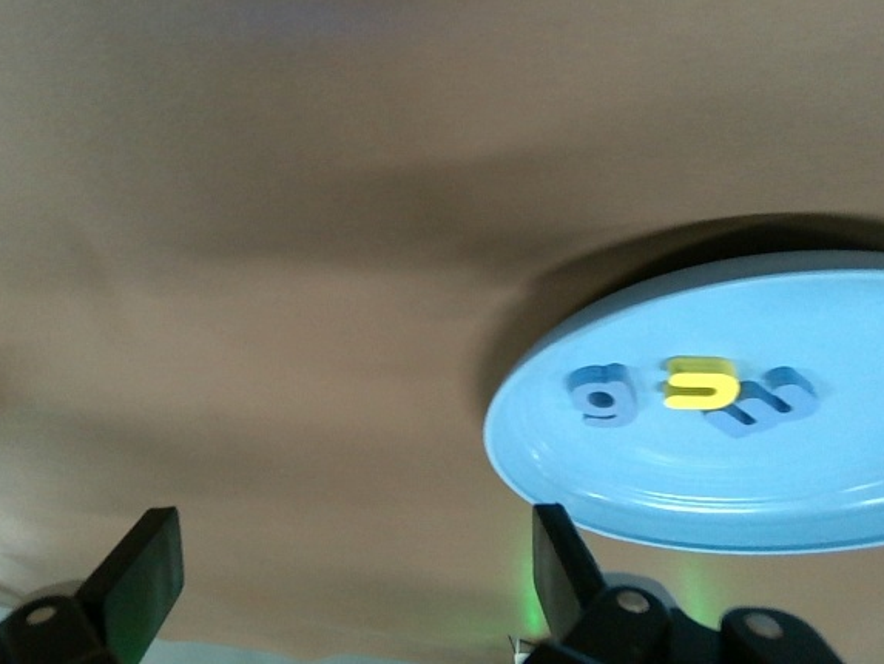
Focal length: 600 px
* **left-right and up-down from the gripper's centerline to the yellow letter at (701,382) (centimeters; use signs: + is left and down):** -12.1, -2.2
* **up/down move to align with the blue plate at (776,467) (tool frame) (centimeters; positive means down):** 2.6
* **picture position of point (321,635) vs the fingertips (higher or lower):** lower
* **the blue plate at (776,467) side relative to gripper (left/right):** right
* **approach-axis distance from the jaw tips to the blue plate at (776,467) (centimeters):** 9.1
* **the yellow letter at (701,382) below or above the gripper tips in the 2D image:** above
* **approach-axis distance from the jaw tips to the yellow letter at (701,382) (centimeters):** 5.3
